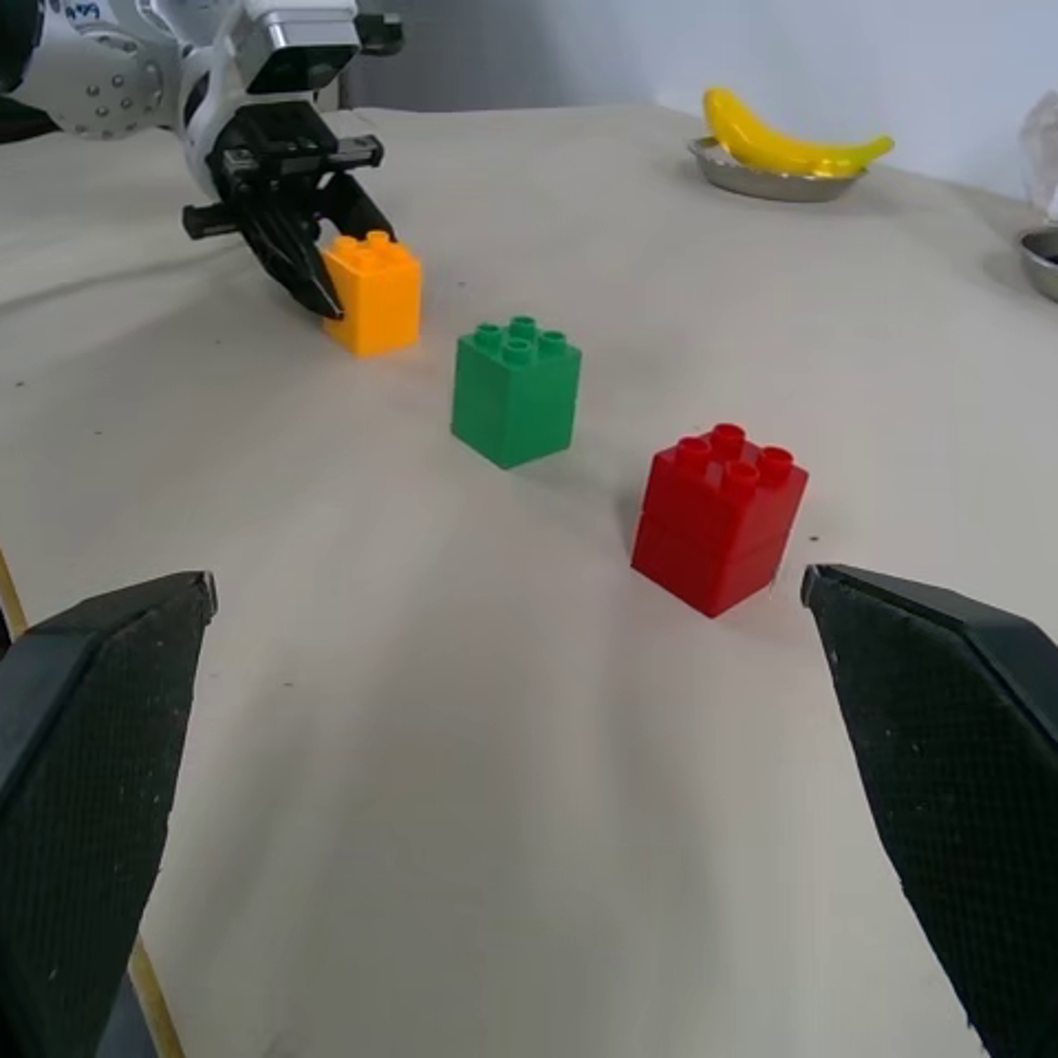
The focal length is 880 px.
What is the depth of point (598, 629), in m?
0.241
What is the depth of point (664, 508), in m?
0.248
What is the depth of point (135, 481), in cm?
28.8
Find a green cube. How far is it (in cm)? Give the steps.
Pixel: (519, 369)
Endpoints: (509, 466), (522, 319)
Apparent size = √((522 − 509)² + (466 − 319)²) = 148 px
Real size ≈ 5.2 cm
Depth = focal length × real size / apparent size = 880 × 5.2 / 148 = 30.9 cm
